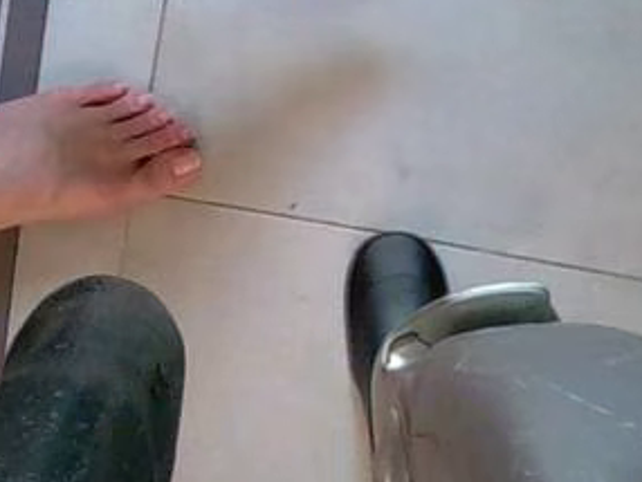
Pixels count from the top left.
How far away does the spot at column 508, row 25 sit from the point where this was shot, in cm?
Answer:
61.8 cm
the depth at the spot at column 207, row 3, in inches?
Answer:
24.8 in
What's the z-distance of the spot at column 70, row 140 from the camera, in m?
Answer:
0.596 m
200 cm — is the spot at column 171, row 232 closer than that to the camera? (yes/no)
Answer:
Yes
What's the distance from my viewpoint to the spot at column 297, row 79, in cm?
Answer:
62.7 cm
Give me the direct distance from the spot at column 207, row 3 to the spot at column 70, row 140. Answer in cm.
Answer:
13.4 cm
